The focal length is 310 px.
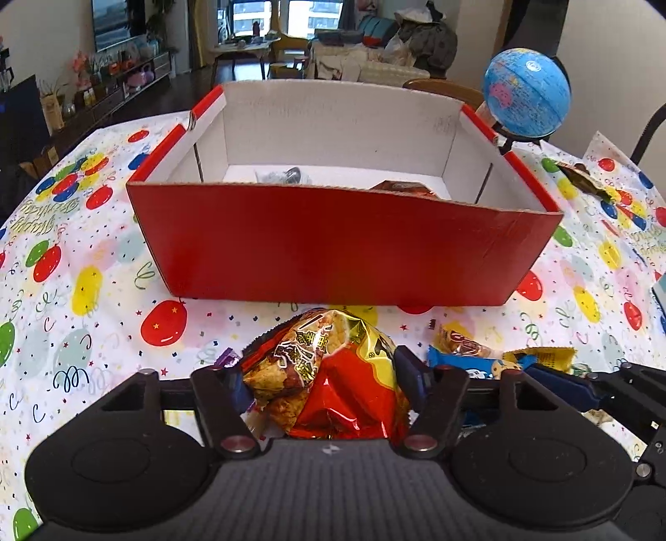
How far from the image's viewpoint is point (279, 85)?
0.927ft

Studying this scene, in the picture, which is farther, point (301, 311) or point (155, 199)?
point (301, 311)

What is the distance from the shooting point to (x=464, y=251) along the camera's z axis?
182mm

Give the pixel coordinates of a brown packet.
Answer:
[401, 189]

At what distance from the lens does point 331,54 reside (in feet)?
5.96

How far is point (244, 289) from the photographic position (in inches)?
8.45

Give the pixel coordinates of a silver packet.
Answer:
(287, 175)

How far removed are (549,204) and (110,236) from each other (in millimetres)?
387

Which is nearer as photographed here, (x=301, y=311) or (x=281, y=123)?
(x=301, y=311)

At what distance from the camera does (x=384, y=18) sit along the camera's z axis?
2.42 m

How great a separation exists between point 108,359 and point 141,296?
0.06 meters

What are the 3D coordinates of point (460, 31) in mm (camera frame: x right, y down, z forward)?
(830, -1549, 1371)

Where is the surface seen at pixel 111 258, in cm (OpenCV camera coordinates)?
(-20.5, -1.8, 24.2)

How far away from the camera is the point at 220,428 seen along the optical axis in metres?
0.06

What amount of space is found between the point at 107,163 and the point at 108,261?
0.24m

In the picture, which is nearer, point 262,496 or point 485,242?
point 262,496

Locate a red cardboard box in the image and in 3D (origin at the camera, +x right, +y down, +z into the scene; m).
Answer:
(340, 246), at (0.007, -0.018, 0.178)

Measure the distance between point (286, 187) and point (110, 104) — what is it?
3233 millimetres

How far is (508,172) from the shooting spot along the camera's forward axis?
0.22 metres

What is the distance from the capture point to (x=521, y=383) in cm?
8.0
